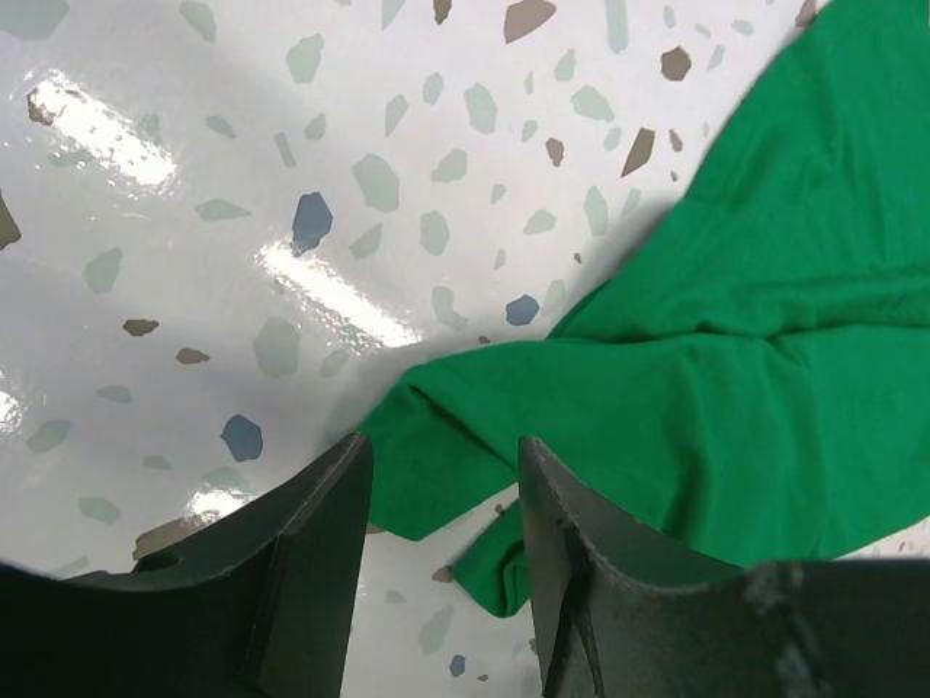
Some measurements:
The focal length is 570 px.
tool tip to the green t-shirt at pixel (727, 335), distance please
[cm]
approximately 16.3 centimeters
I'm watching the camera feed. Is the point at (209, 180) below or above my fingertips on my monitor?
above
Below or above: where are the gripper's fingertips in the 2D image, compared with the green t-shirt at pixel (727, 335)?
below
